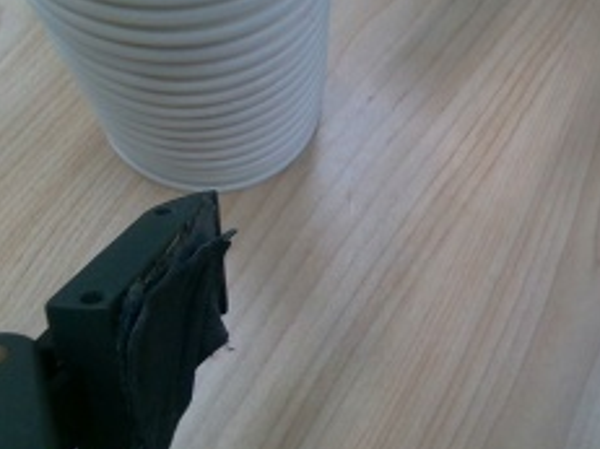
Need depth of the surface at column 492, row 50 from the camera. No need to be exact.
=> 0.21 m.
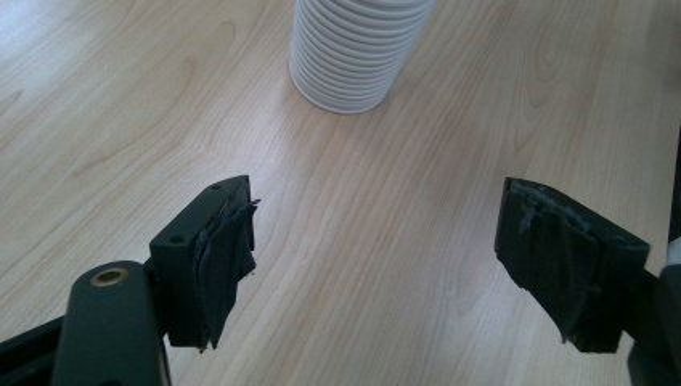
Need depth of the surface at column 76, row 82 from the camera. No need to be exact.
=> 0.21 m.
